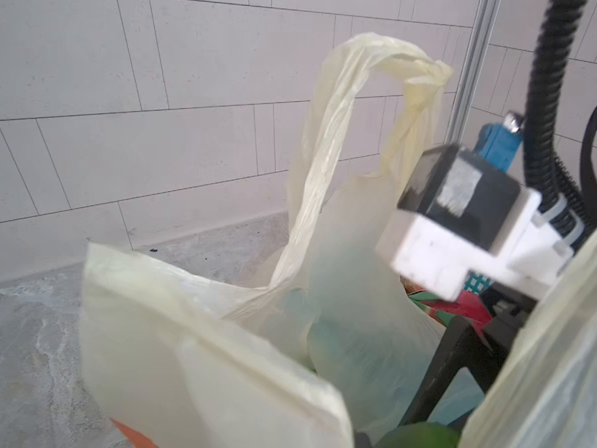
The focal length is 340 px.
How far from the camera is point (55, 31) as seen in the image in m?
0.451

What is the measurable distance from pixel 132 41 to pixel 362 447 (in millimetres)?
537

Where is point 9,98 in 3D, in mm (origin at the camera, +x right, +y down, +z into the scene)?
(-331, -136, 461)

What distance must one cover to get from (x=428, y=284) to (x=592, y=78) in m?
0.734

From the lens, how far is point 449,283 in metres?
0.095

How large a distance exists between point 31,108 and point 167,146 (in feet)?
0.495

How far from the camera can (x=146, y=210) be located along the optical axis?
0.586 m

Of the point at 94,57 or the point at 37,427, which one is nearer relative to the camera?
the point at 37,427

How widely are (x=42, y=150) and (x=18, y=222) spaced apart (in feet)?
0.330

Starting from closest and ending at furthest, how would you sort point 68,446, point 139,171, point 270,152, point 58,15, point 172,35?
point 68,446 < point 58,15 < point 172,35 < point 139,171 < point 270,152

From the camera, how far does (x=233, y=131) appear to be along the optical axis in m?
0.591

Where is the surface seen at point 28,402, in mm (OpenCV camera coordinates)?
(-261, 166, 364)

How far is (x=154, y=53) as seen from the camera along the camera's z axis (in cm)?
49.9

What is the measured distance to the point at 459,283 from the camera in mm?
95

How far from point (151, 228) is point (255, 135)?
0.225 metres

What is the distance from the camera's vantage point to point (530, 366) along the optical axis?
67mm

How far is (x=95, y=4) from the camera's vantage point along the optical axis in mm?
454

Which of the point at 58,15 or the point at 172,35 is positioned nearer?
the point at 58,15

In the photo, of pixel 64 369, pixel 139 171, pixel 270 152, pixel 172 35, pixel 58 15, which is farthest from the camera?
pixel 270 152

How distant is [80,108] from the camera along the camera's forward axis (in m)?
0.493

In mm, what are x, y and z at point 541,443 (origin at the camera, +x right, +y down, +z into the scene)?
(51, 43, 60)

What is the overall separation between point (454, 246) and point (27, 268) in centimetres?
61.3

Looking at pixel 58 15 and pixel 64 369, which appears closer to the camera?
pixel 64 369
